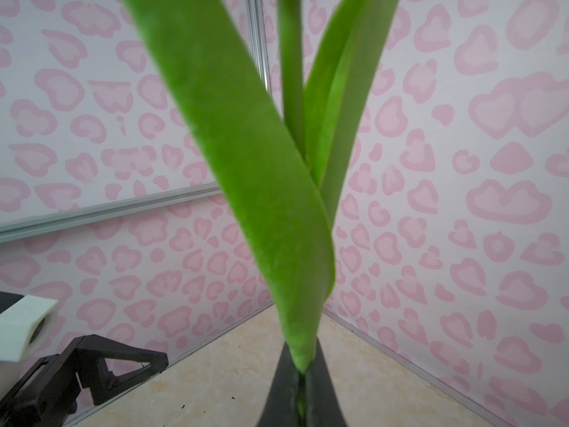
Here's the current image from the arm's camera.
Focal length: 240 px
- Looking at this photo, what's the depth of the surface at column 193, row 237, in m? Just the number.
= 0.704
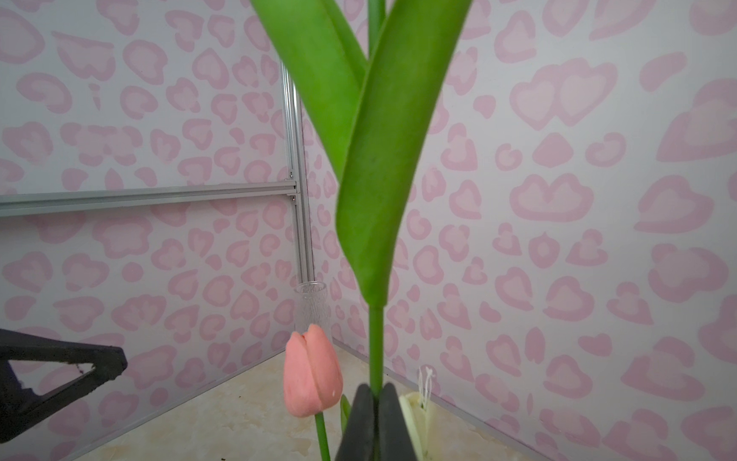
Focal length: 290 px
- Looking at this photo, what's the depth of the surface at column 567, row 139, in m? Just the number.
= 0.378
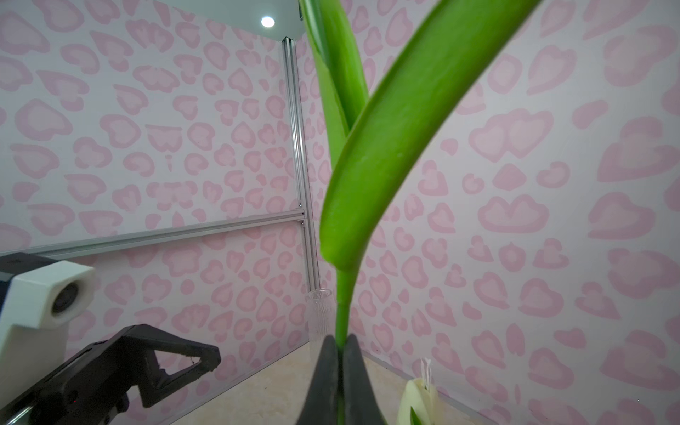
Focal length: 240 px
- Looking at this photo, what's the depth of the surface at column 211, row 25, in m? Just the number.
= 0.679
